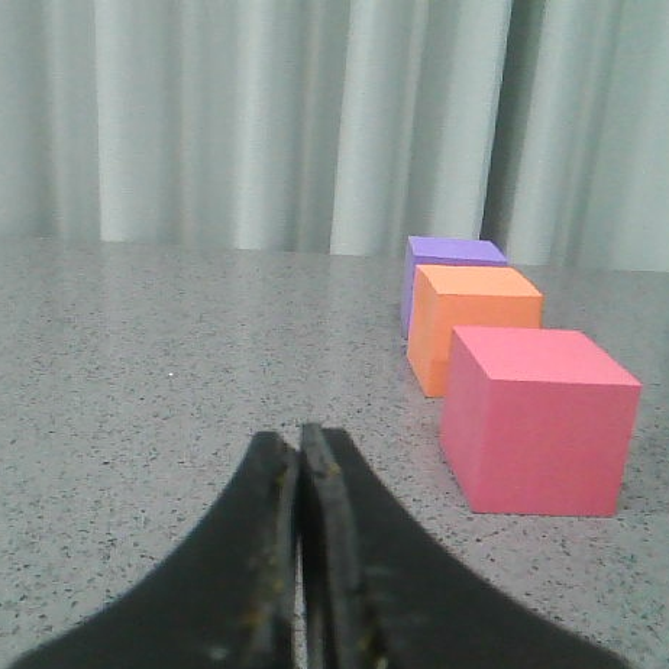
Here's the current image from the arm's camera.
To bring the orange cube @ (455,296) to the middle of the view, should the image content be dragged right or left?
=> Left
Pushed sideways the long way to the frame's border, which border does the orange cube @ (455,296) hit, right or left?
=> Left
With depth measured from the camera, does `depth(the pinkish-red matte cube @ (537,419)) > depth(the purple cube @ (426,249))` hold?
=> No
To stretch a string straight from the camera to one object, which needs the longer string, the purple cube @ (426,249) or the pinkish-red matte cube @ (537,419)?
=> The purple cube
